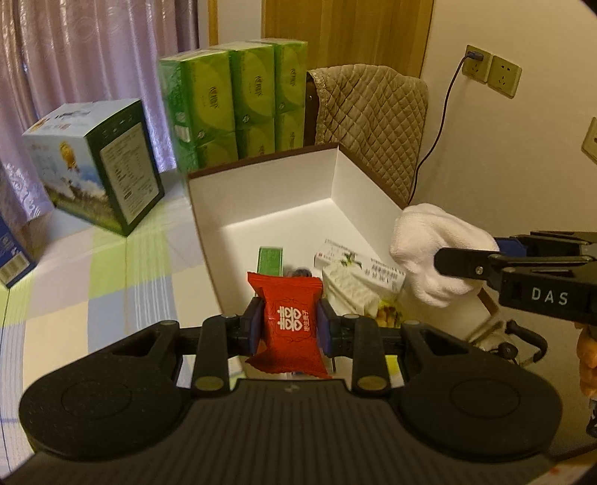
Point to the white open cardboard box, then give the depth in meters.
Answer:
(261, 194), 0.438 meters

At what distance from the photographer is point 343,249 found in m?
0.395

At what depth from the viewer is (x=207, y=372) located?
0.065m

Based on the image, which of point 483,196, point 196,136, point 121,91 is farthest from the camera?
point 121,91

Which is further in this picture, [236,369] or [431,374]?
[236,369]

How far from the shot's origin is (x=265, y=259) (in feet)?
1.116

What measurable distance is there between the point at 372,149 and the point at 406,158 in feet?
0.504

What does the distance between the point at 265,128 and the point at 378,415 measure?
0.476m

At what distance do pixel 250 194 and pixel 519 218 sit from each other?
0.691 meters

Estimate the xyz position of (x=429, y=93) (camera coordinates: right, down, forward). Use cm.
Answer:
(41.8, -43.7, 69.3)

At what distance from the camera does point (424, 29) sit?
568 mm

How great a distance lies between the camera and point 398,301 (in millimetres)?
359

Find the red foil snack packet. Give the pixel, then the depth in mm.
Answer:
[289,321], 138 mm

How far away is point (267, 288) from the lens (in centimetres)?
15.0

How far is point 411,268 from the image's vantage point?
180 mm

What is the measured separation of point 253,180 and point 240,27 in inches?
17.82

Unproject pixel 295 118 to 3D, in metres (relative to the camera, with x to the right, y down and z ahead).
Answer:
(0.007, -0.230, 0.505)

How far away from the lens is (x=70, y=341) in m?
0.287
